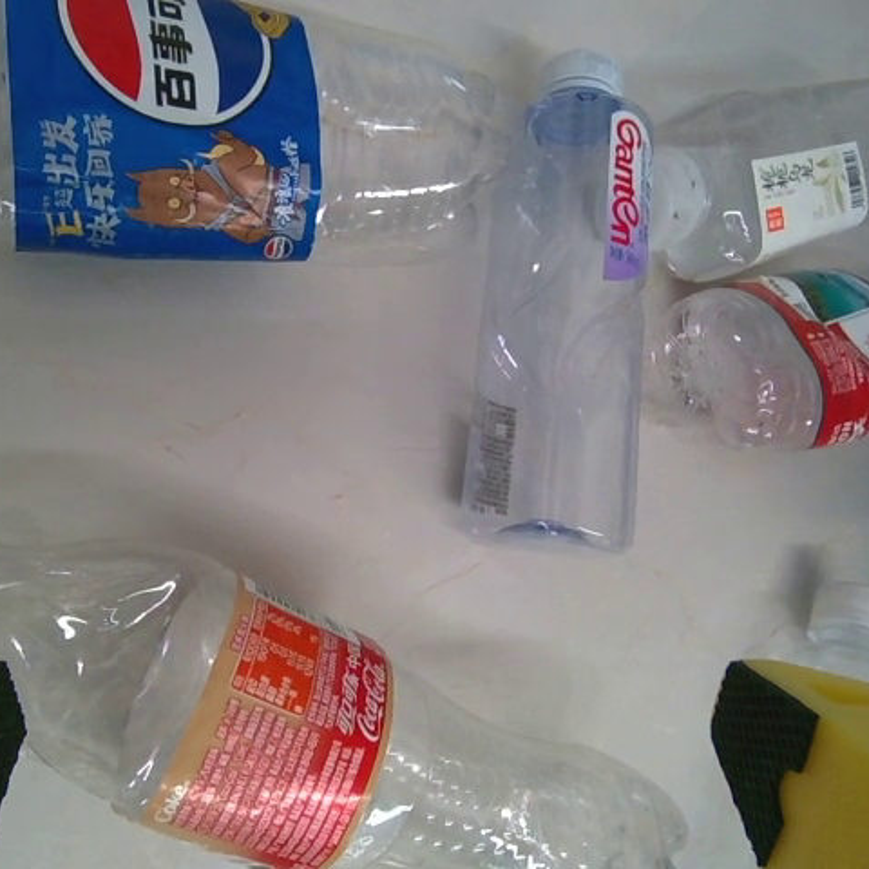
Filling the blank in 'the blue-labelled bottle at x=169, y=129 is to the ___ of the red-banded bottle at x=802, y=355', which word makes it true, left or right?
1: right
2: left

2

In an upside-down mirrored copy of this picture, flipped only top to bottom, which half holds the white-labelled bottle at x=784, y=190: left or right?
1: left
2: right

2

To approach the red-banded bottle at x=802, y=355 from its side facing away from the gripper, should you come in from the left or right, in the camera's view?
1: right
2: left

1

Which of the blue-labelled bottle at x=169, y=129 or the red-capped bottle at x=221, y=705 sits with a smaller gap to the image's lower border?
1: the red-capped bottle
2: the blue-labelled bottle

1

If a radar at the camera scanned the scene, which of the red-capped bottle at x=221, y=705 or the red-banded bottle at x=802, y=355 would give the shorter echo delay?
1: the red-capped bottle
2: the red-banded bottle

1

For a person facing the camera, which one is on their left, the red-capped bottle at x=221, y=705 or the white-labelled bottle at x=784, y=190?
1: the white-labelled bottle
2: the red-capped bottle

1

